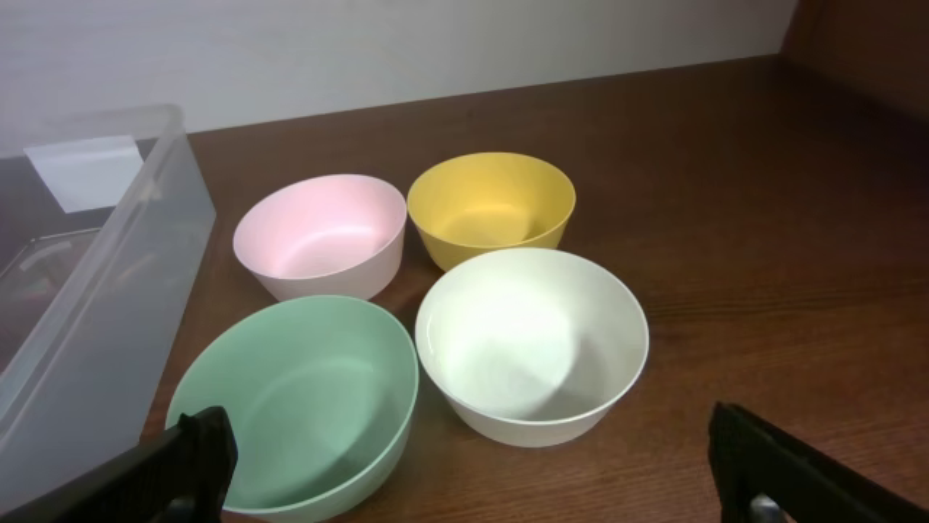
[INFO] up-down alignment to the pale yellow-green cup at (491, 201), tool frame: 4.9cm down.
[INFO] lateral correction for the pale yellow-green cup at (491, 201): Right.
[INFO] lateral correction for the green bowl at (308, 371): Left.
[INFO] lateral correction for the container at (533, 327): Right.
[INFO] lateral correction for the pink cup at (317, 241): Left.
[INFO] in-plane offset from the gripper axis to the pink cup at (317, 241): 11.7cm left, then 7.3cm down.
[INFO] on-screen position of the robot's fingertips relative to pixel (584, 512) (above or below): Above.
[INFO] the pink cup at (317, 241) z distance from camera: 38.0cm.
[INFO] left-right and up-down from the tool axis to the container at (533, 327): 4.5cm right, then 9.2cm down.
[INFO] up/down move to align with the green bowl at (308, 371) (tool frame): 10.7cm down.
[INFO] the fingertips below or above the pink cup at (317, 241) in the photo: Below.
